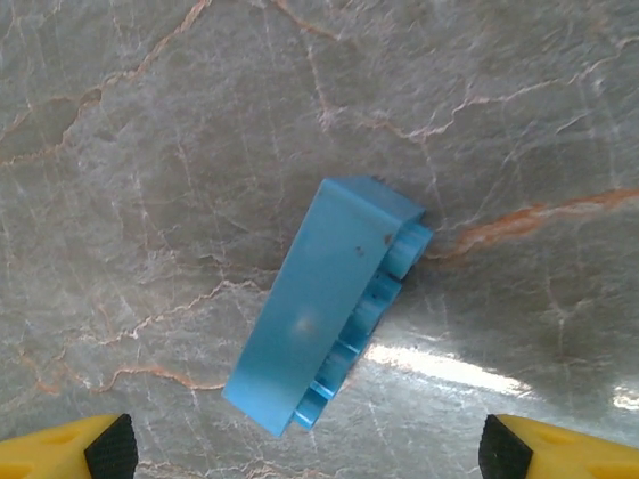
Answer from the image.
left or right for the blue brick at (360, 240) right
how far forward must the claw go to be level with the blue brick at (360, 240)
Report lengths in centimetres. ~1.8 cm
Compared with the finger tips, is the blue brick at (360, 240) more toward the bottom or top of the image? top
